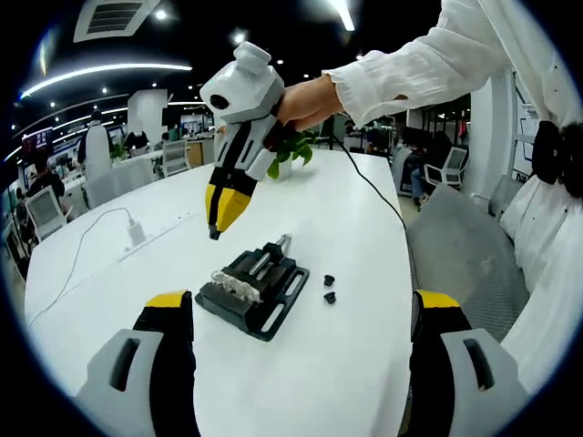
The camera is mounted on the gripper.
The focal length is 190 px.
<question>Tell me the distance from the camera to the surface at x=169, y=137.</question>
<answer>3.177 meters</answer>
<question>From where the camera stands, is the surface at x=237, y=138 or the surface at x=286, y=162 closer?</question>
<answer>the surface at x=237, y=138</answer>
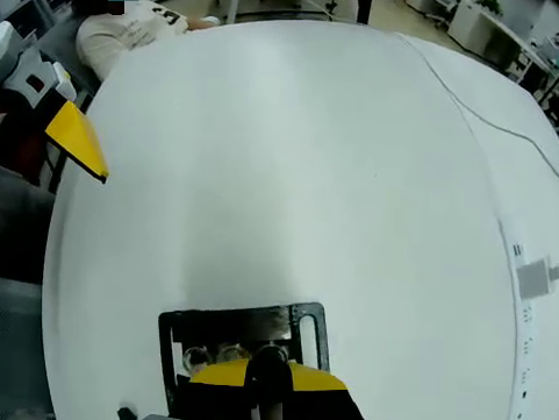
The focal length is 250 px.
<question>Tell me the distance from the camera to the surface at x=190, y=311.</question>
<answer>0.179 meters</answer>
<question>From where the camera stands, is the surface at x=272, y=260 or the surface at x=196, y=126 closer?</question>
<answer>the surface at x=272, y=260</answer>
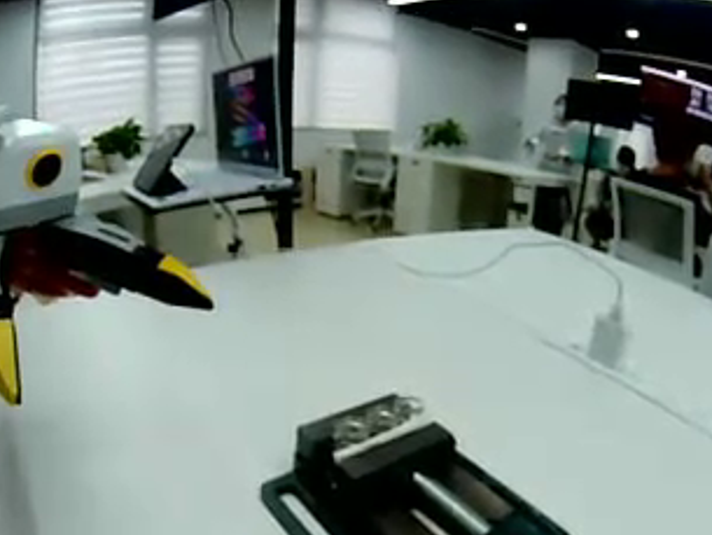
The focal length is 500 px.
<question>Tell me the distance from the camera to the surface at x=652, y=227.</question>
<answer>1.974 meters</answer>
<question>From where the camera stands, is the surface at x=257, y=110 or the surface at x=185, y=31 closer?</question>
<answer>the surface at x=257, y=110</answer>
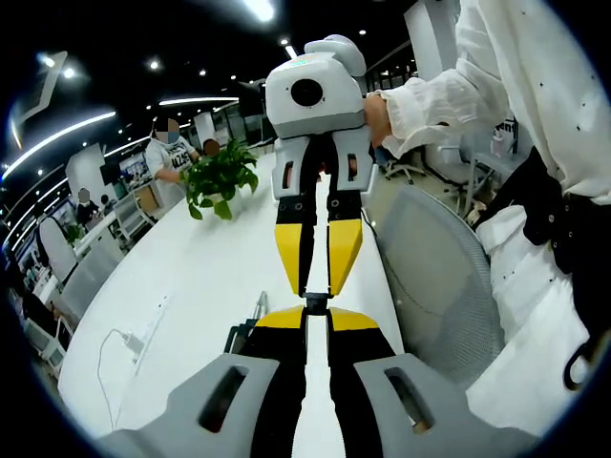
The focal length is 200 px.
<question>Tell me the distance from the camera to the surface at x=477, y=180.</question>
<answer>1.239 meters</answer>
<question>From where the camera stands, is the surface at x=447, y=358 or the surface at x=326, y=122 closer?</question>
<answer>the surface at x=326, y=122</answer>
